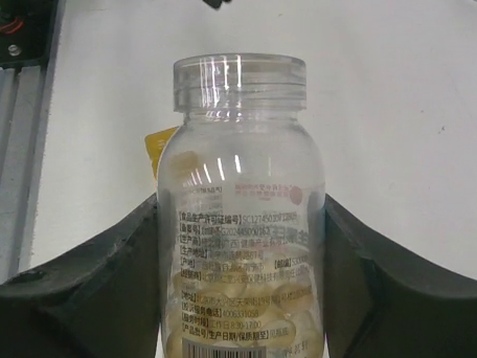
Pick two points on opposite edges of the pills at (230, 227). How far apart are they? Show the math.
Real size ≈ 4.8 cm
Edge pixels: (159, 227), (324, 227)
Size in pixels = 324 - 159 = 165 px
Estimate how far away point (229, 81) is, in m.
0.104
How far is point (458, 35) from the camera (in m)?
0.493
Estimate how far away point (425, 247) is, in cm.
35.7
